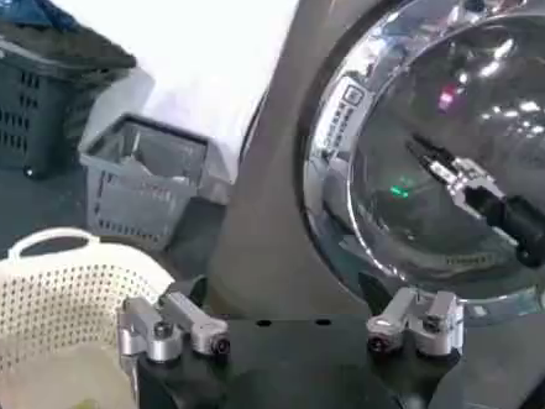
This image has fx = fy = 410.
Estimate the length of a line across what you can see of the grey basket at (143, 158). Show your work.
Actual span ≈ 24.2 cm
Opposite edges: (82, 163), (189, 198)
Span in the image = √((189 - 82)² + (198 - 163)²) = 113 px
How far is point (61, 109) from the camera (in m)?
1.029
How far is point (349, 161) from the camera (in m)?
0.564
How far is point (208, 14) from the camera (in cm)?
116.0
